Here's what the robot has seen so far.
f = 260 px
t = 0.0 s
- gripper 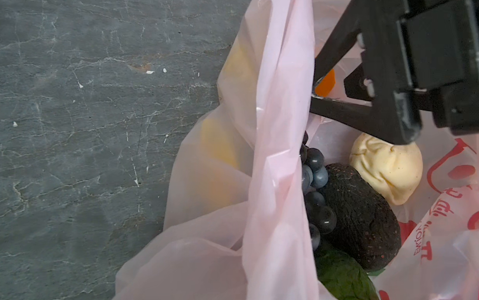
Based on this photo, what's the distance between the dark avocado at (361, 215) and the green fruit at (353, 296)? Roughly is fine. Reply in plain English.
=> Roughly 5cm in a straight line.
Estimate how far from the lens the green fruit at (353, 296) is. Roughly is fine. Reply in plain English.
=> About 15cm.
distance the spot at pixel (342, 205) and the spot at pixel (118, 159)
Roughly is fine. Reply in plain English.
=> About 18cm, straight-line.
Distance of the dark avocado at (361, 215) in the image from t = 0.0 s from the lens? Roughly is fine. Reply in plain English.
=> Its depth is about 18cm.
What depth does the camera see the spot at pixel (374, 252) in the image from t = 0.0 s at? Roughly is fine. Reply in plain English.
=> Roughly 17cm from the viewpoint.
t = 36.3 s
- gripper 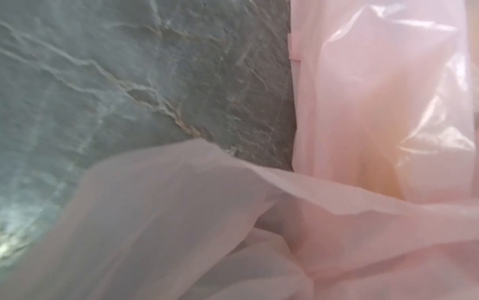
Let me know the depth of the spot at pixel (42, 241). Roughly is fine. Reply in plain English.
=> Estimated at 8cm.
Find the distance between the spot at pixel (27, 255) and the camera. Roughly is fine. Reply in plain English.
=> Roughly 7cm from the viewpoint.
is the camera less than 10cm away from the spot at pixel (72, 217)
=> Yep
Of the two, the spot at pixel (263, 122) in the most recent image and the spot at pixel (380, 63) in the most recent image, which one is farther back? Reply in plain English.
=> Probably the spot at pixel (263, 122) in the most recent image.
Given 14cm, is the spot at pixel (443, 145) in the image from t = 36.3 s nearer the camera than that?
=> Yep
